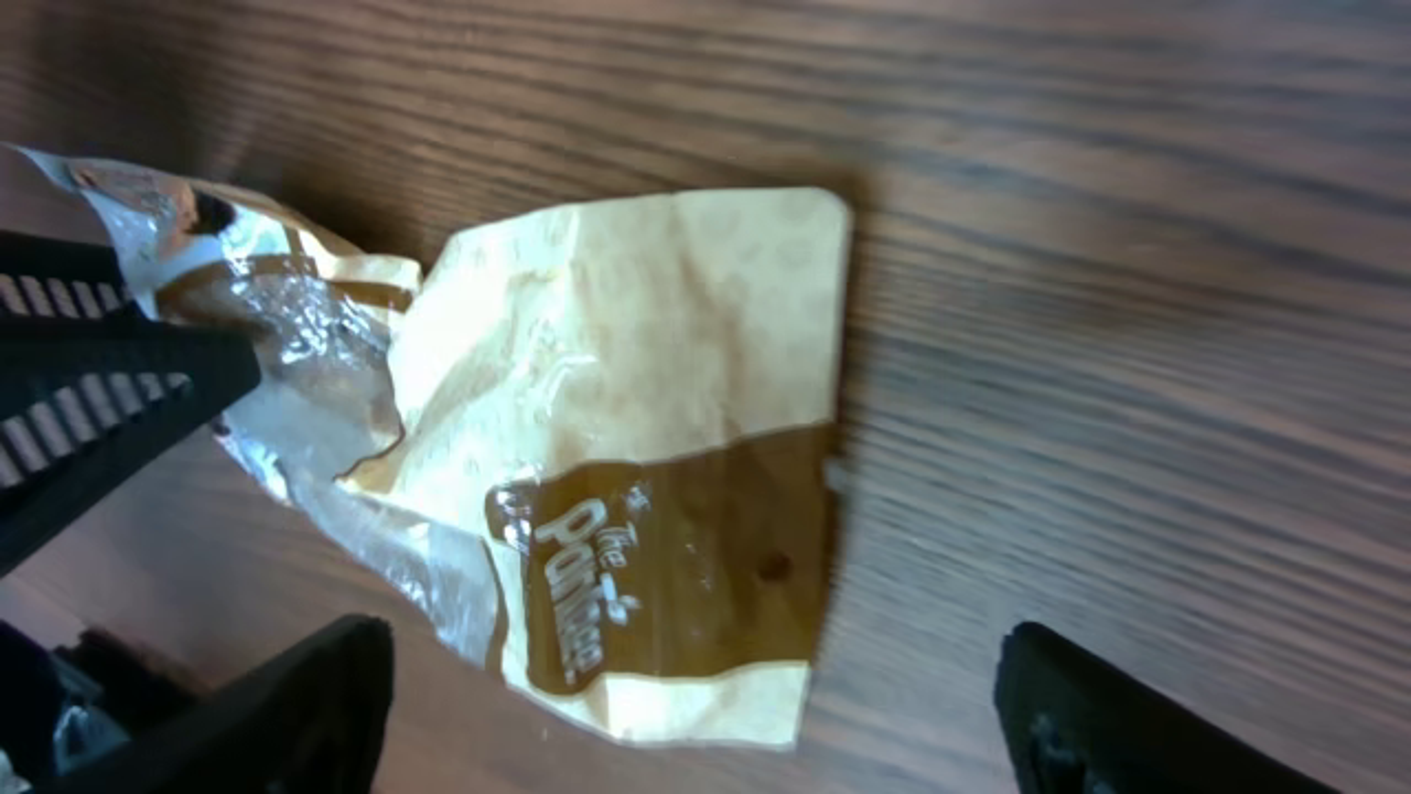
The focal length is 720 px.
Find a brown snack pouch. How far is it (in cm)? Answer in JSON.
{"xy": [614, 353], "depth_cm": 13.1}
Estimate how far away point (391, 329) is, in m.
0.167
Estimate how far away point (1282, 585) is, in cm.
12.4
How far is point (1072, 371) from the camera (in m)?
0.127
